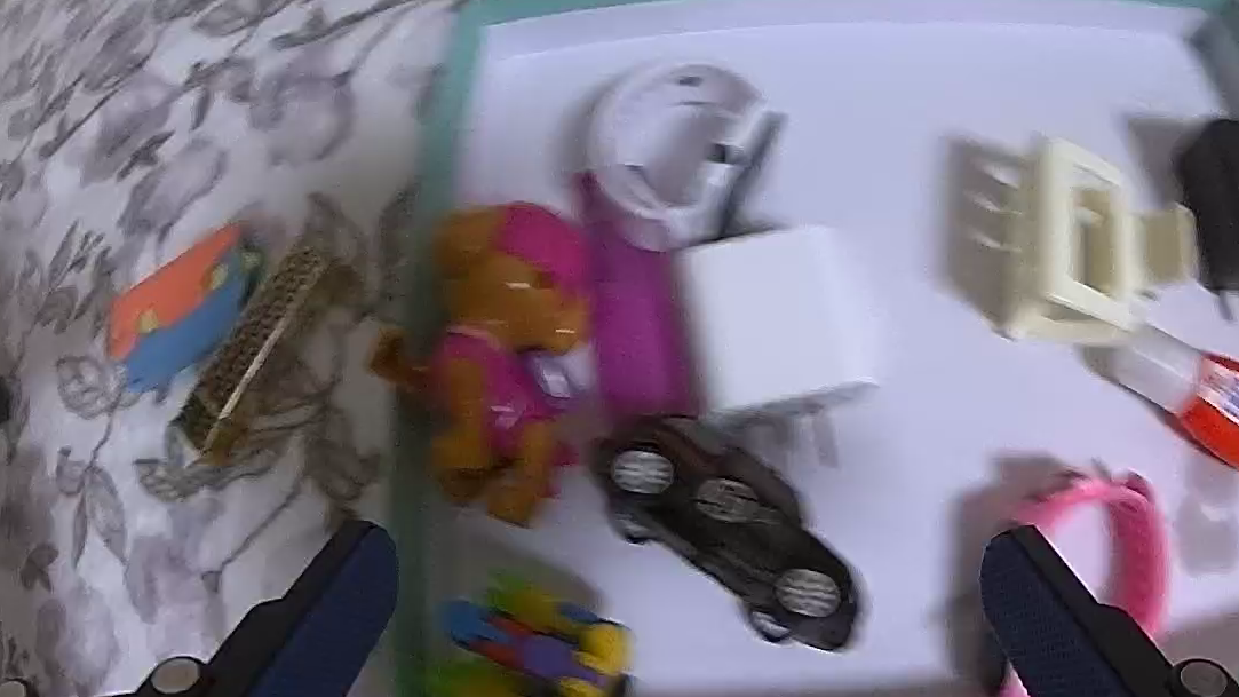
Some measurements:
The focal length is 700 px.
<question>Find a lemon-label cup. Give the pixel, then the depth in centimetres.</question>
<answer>This image doesn't seem to have a lemon-label cup in it.</answer>
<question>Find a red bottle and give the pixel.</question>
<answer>(1231, 413)</answer>
